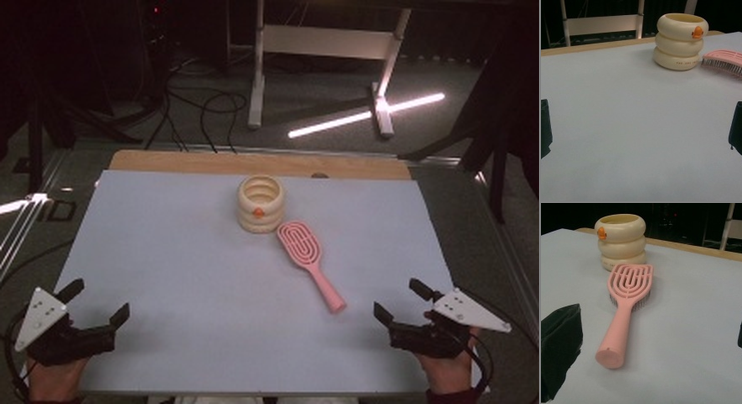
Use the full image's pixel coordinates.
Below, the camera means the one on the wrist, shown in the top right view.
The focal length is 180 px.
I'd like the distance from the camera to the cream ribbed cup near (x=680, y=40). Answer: 35.5 centimeters
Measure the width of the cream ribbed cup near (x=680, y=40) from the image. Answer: 9.9 centimeters
